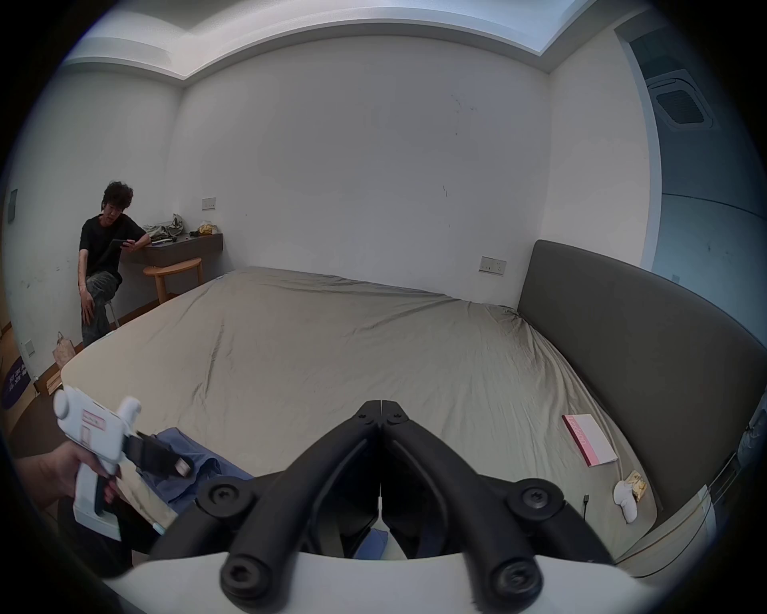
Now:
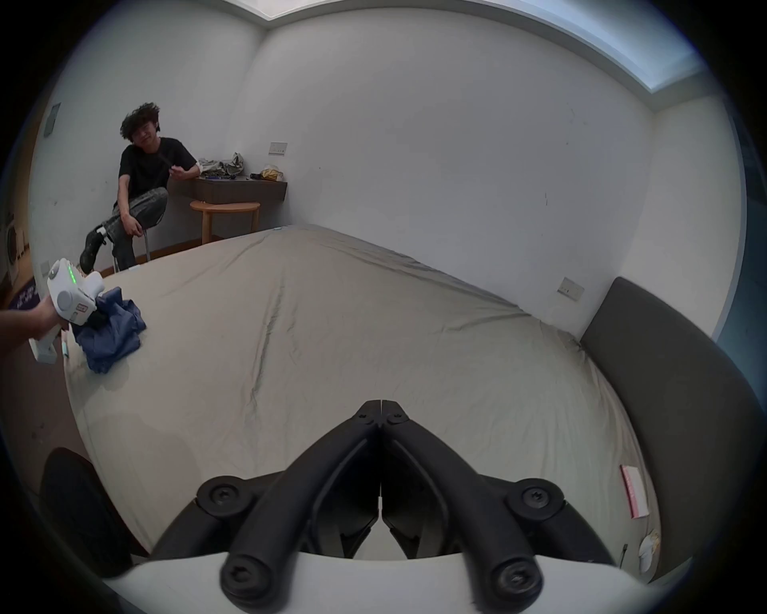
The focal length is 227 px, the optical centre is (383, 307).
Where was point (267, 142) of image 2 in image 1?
[199, 200]
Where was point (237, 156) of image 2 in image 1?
[176, 217]
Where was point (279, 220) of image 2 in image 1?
[221, 269]
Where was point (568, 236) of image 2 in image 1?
[475, 218]
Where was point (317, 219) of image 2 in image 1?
[253, 261]
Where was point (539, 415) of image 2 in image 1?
[447, 384]
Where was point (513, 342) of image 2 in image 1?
[430, 327]
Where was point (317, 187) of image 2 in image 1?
[247, 232]
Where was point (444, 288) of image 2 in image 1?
[365, 296]
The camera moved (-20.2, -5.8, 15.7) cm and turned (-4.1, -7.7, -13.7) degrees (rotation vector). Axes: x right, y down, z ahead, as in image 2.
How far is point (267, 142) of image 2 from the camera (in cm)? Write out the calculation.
In image 1: (199, 200)
Lens distortion: too large to triangulate
Depth by eye ≈ 130.7 cm
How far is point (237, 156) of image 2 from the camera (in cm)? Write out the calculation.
In image 1: (176, 217)
Lens distortion: too large to triangulate
Depth by eye ≈ 127.4 cm
